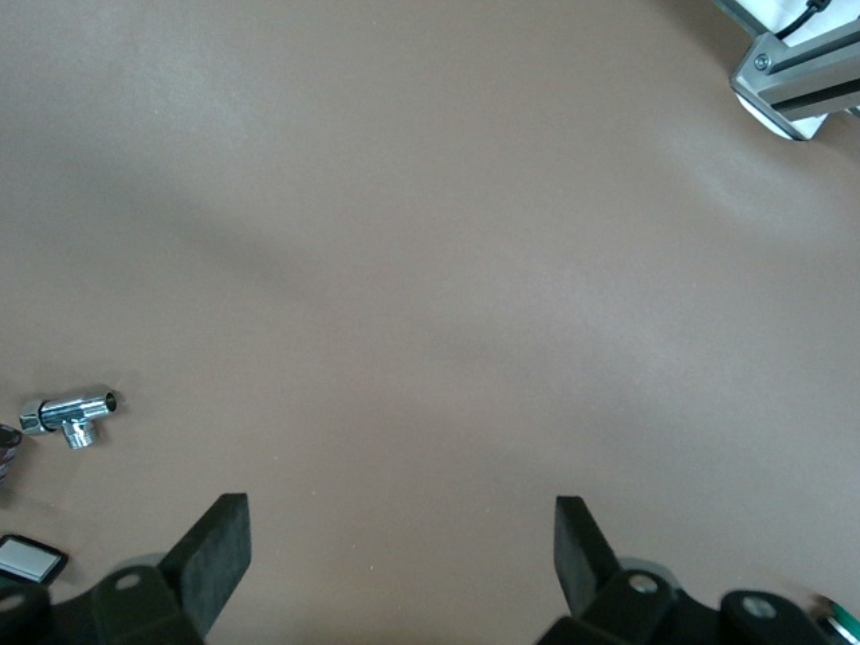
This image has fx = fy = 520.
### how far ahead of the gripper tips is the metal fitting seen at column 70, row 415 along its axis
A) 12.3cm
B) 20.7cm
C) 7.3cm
B) 20.7cm

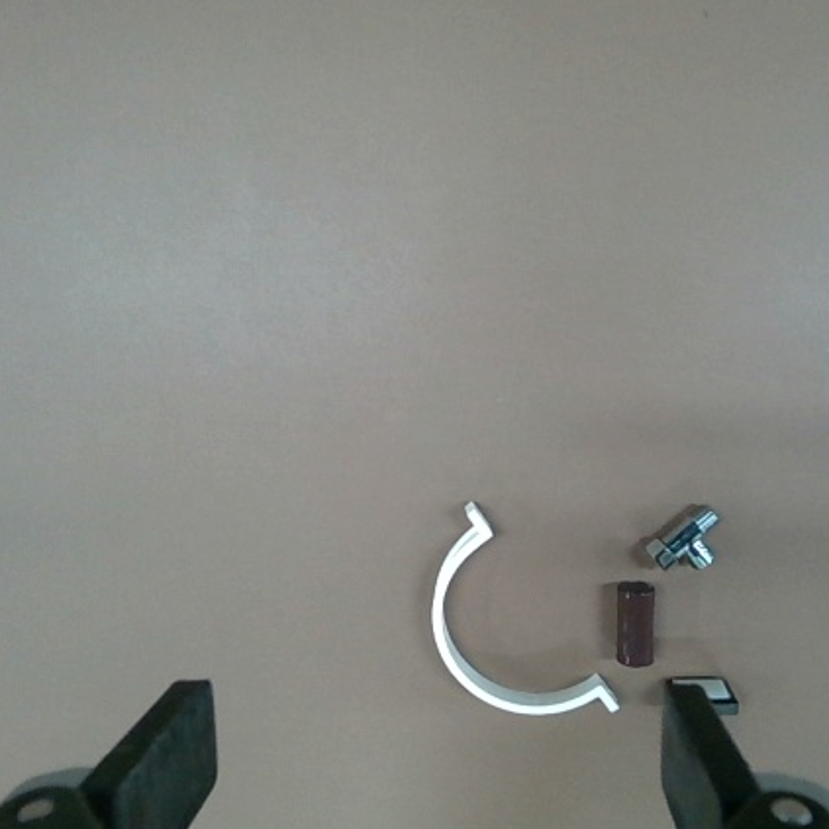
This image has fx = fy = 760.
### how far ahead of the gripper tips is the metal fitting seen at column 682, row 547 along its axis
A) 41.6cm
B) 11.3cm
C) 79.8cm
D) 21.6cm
A) 41.6cm

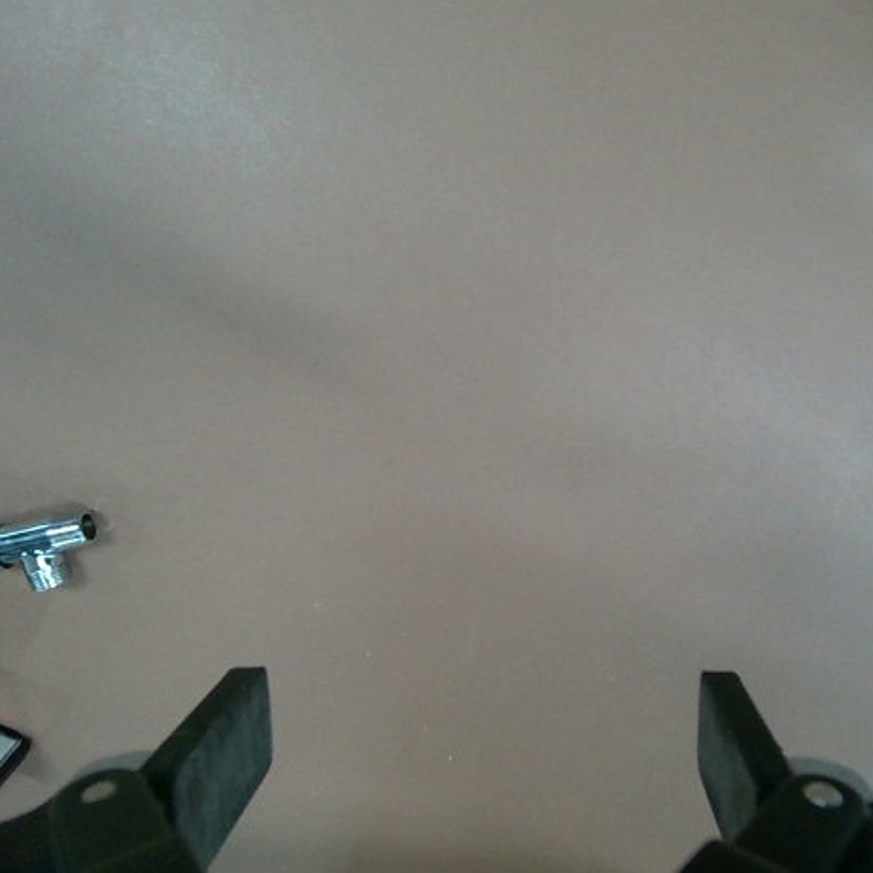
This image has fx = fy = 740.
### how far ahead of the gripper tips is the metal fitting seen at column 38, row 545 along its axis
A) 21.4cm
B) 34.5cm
A) 21.4cm

